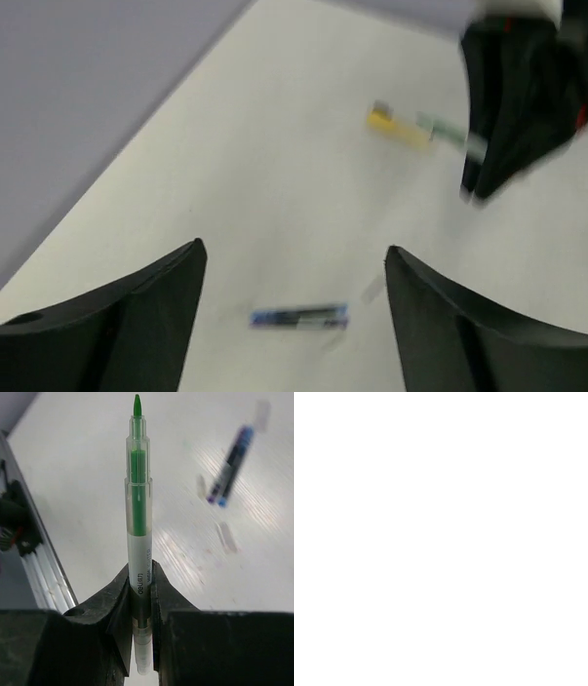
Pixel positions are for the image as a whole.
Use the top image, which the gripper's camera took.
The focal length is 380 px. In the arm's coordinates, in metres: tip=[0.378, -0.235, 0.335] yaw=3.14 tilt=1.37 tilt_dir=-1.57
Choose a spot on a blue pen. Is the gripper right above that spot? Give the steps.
Blue pen: pixel (298, 316)
Where the gripper would land: (315, 356)
Offset right in the picture ≈ -0.020 m
Offset up in the picture ≈ 0.044 m
Picture right, in the arm's axes = (cos(yaw), sin(yaw)) = (cos(3.14), sin(3.14)) = (-1.000, 0.002)
Picture up, in the arm's axes = (-sin(yaw), cos(yaw)) = (-0.002, -1.000)
Move = offset right × picture right + offset up × picture up = -0.020 × (-1.000, 0.002) + 0.044 × (-0.002, -1.000) = (0.020, -0.044) m
New position = tip + move = (0.378, -0.235) + (0.020, -0.044) = (0.398, -0.279) m
Length of the move = √(0.020² + (-0.044)²) = 0.048 m
Lined up (within 0.02 m)? 0.048 ≥ 0.02, so no
